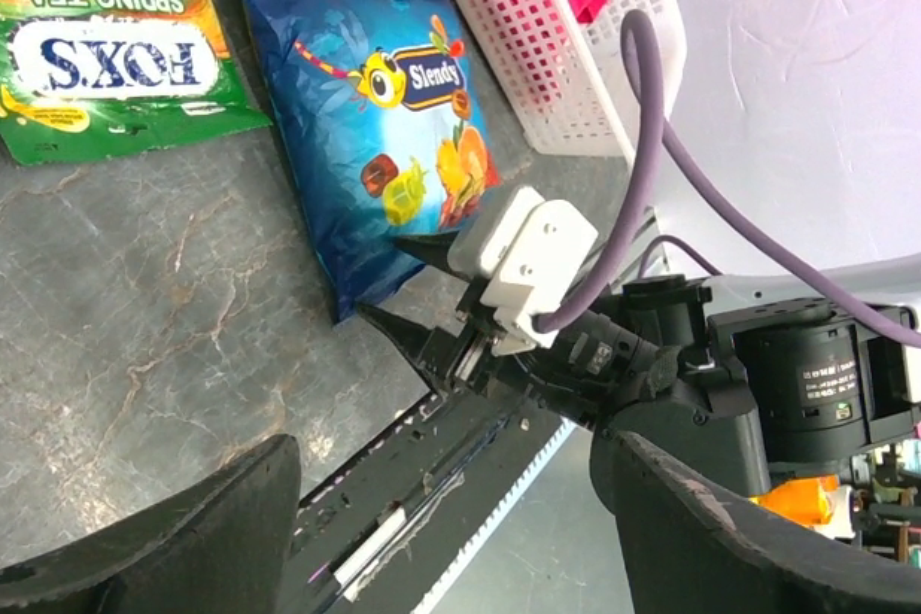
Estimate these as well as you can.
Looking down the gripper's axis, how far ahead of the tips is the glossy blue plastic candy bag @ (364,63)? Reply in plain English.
The approach-axis offset between the TCP and the glossy blue plastic candy bag @ (364,63) is 30 cm.
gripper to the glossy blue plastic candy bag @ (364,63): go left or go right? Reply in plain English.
In the photo, the glossy blue plastic candy bag @ (364,63) is found to the left of the gripper.
